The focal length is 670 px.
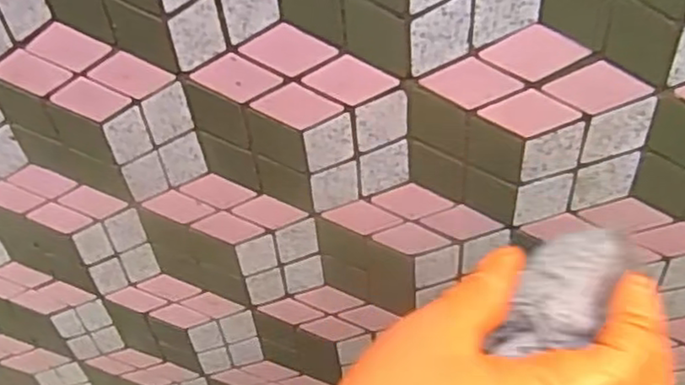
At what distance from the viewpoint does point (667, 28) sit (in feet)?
0.823

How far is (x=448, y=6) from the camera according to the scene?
0.852ft

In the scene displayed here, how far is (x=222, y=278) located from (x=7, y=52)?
172 mm

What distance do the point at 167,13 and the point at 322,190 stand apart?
114 mm

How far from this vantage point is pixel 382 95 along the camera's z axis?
0.294m

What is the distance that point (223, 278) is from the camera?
1.340 feet

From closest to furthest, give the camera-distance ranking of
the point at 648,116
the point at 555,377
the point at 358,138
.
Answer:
the point at 555,377 < the point at 648,116 < the point at 358,138

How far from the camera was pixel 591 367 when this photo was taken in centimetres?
24.5

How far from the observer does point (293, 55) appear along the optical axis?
0.288m

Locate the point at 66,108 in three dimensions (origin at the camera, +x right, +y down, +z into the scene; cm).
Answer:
(-13.6, -4.1, 33.1)

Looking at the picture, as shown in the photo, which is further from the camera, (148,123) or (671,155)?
(148,123)

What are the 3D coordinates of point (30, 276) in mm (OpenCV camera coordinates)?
(-203, 55, 439)

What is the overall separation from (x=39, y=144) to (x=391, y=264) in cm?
19.8

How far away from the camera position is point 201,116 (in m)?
0.321

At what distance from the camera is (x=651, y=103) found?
27.4 centimetres

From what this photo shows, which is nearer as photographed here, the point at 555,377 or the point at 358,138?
the point at 555,377

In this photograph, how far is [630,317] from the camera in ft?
0.839

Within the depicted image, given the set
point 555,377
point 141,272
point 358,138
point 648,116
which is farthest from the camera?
point 141,272

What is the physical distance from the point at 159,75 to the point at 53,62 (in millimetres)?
51

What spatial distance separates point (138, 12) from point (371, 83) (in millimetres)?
103

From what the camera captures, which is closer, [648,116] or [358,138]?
[648,116]

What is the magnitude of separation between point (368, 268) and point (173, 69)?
0.155 m

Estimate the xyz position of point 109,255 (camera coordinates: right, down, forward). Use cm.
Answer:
(-14.2, 3.8, 40.9)
